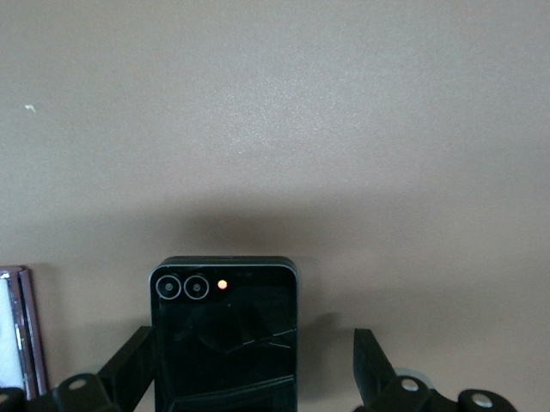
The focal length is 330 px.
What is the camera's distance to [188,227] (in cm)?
16.9

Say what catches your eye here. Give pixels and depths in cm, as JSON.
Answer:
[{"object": "lilac-white phone", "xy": [18, 330], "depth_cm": 16.0}, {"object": "small black flip phone", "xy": [225, 334], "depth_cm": 16.1}]

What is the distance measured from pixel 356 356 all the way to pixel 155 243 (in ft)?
0.362

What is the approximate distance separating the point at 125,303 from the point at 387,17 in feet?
0.638

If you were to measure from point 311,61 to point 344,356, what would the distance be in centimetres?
15.4

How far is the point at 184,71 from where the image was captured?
0.524 ft

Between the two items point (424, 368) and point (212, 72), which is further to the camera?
point (424, 368)

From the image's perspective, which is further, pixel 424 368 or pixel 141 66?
pixel 424 368

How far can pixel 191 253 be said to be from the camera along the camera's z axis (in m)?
0.171

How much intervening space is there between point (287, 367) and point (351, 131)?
121 millimetres

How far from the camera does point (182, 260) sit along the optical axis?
0.538ft

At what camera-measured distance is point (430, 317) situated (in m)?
0.177

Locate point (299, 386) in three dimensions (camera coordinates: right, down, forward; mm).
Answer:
(12, 97, 182)

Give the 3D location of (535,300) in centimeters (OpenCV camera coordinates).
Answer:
(13.9, 4.9, 17.7)

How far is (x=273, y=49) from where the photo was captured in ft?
0.523

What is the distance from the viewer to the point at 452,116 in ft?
0.541

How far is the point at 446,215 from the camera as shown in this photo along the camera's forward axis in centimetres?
17.1
